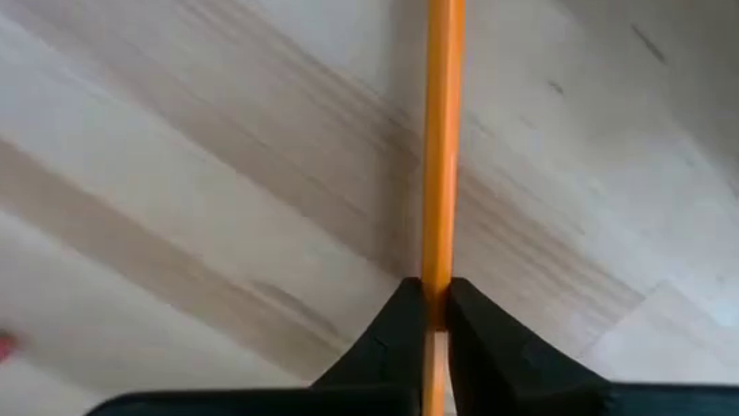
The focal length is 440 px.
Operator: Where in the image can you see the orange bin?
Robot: Orange bin not visible
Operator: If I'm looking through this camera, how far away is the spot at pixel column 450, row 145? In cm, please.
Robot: 9.5
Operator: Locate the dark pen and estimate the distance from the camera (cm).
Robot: Not found
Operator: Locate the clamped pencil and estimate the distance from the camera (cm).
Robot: column 439, row 127, 9.4 cm
